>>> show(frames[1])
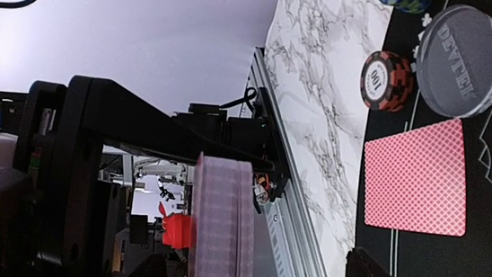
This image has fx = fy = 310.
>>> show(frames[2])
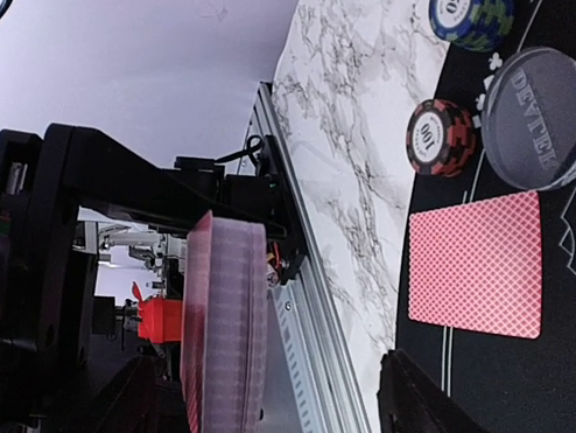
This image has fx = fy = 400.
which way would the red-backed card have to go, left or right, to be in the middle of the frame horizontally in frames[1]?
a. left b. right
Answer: a
